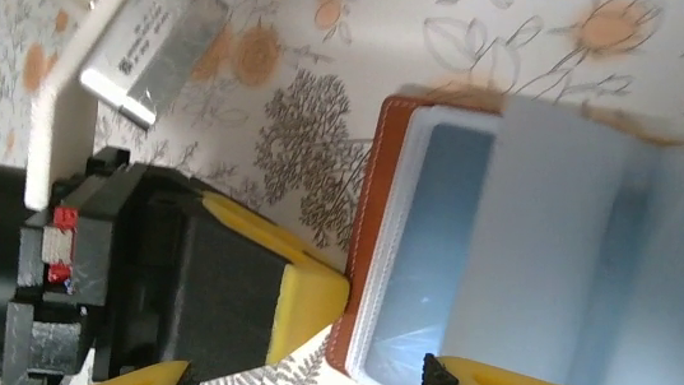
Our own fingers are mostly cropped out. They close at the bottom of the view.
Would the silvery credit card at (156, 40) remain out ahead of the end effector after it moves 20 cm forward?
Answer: No
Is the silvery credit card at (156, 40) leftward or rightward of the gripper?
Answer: Left
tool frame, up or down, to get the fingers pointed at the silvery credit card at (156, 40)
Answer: Up
